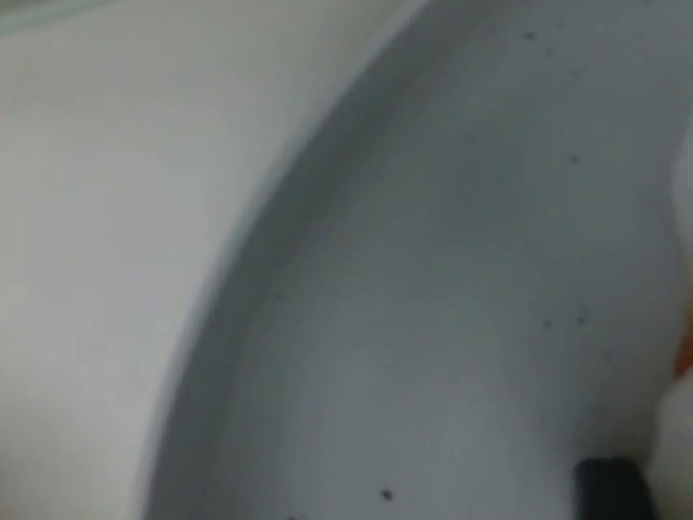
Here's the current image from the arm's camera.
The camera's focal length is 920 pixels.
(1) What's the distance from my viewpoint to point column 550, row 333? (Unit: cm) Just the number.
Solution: 10.7
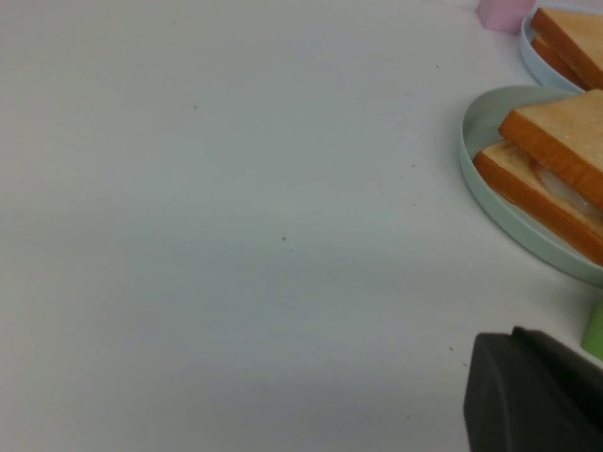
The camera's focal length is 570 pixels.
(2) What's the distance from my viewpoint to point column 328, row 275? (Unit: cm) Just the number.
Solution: 27.8
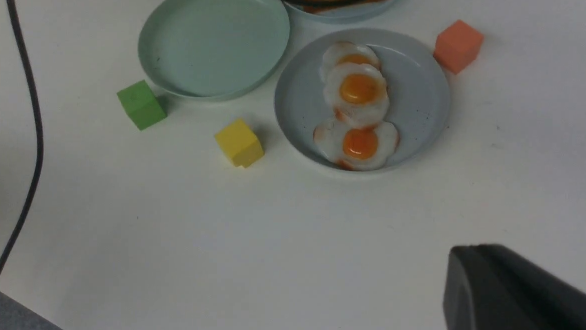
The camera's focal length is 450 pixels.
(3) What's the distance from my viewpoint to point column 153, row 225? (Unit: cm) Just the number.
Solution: 46.9
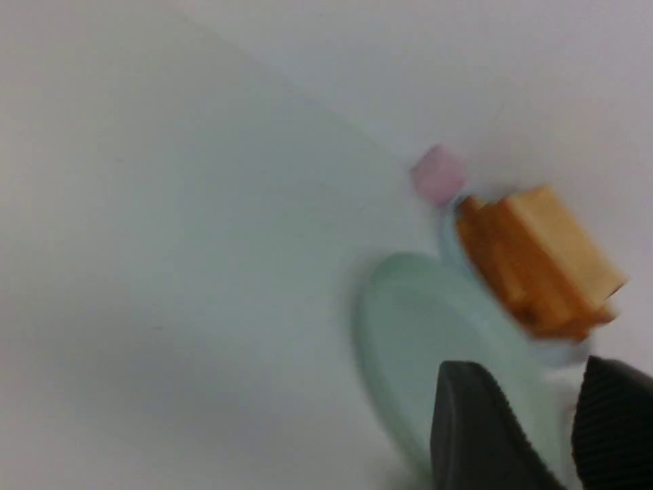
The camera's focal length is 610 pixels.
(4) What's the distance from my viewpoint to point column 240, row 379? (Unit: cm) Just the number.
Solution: 27.9
